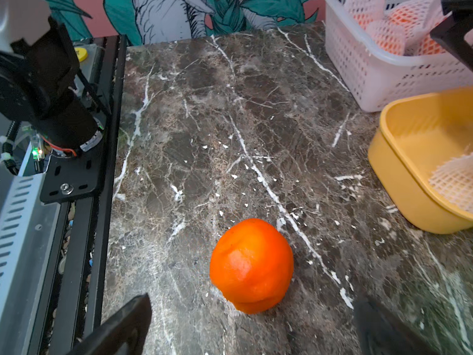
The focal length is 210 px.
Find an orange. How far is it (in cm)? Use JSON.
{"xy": [252, 260], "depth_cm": 16.7}
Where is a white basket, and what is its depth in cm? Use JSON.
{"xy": [383, 78], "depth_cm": 27.9}
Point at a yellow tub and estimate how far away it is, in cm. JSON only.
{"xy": [436, 126], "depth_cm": 32.1}
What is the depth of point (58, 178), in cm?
27.7
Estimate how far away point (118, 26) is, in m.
0.475
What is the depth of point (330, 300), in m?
0.215
